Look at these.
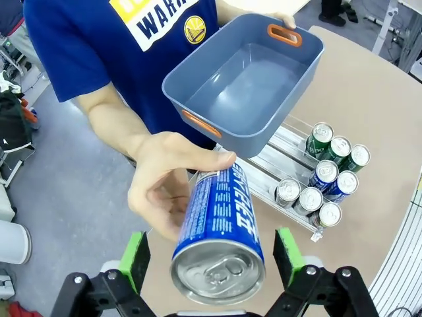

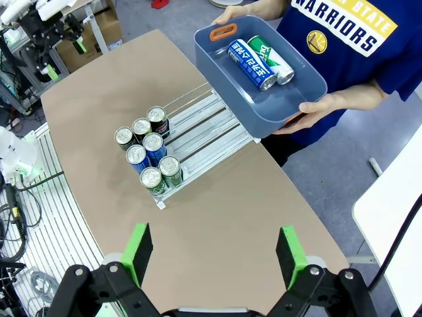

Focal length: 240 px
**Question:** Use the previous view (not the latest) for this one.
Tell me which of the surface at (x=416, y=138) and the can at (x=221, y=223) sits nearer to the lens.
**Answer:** the can at (x=221, y=223)

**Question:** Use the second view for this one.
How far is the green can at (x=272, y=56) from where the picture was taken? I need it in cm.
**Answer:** 53.6 centimeters

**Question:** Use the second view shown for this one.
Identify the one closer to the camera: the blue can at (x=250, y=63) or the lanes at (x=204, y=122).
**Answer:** the blue can

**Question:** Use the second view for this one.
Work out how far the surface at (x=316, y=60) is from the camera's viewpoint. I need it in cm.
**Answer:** 56.7 centimeters

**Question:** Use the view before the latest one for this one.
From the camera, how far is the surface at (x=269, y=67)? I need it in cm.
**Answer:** 47.3 centimeters

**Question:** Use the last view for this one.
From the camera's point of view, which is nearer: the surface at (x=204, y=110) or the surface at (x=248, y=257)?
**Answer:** the surface at (x=248, y=257)

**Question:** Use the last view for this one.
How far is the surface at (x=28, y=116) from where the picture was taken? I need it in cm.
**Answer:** 172.2 centimeters

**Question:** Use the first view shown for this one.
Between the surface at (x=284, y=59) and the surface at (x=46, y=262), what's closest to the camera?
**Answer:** the surface at (x=284, y=59)

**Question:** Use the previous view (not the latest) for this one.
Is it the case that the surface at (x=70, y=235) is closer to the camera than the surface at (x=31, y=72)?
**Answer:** yes

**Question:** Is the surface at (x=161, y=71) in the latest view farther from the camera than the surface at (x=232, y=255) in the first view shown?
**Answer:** yes

